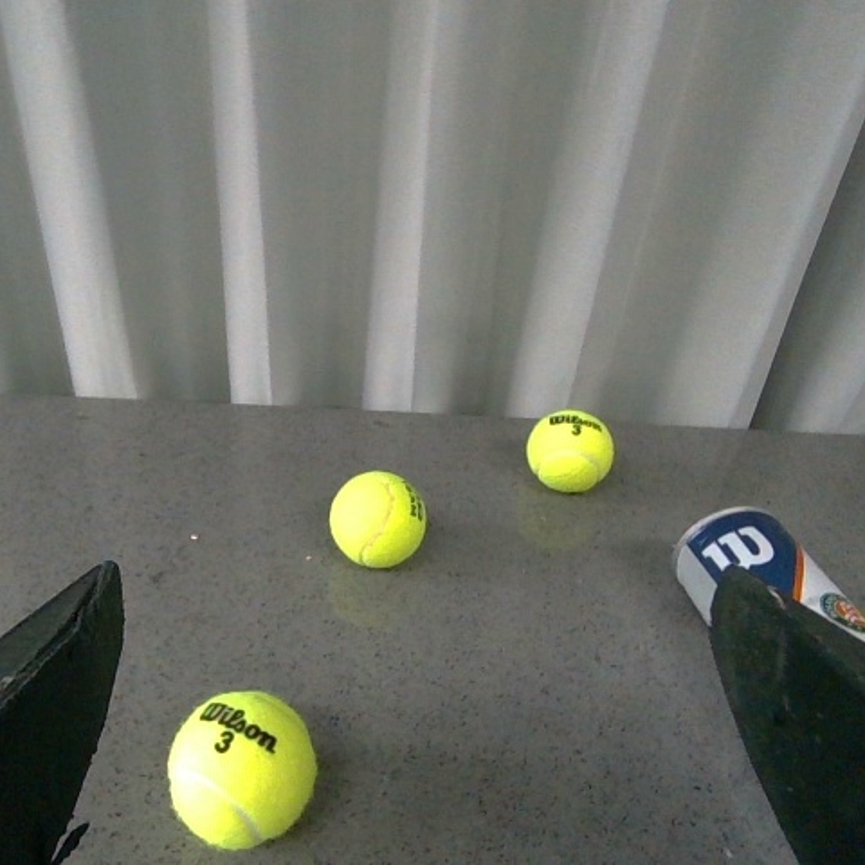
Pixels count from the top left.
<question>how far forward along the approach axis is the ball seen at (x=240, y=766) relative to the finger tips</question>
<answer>~12 cm</answer>
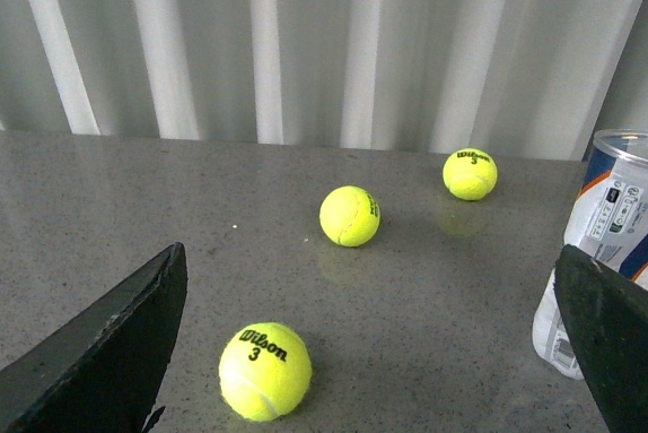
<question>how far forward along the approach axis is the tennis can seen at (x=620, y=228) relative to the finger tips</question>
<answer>~17 cm</answer>
